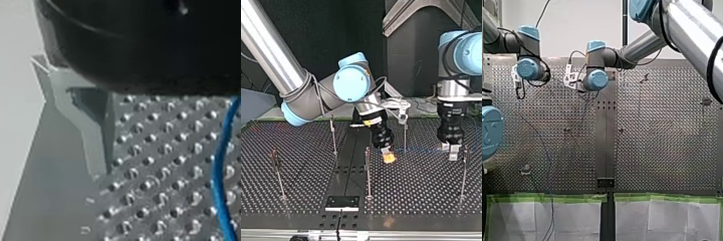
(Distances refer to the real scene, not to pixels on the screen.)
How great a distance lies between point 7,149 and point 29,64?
0.33 m

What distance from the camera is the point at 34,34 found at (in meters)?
1.72

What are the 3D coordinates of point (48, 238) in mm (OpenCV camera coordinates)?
(-41, 68, 314)

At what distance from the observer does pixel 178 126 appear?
35.9 centimetres

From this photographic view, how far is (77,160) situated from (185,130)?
7.4cm

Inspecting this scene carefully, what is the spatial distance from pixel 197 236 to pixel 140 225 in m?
0.03

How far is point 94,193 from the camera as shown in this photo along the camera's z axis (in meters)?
0.33

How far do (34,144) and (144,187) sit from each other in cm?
8.8

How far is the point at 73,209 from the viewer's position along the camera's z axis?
12.82 inches

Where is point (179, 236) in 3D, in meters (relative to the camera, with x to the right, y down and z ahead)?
(0.033, 0.065, 0.299)

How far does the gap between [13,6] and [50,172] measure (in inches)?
62.48

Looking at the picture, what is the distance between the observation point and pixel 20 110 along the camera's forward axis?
4.914ft

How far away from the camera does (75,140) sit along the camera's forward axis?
0.37 metres

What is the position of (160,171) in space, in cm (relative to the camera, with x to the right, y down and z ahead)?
(2.5, 3.2, 33.6)

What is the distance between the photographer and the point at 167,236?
11.82 inches

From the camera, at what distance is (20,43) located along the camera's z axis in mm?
1707

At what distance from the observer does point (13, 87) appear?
156.8 cm
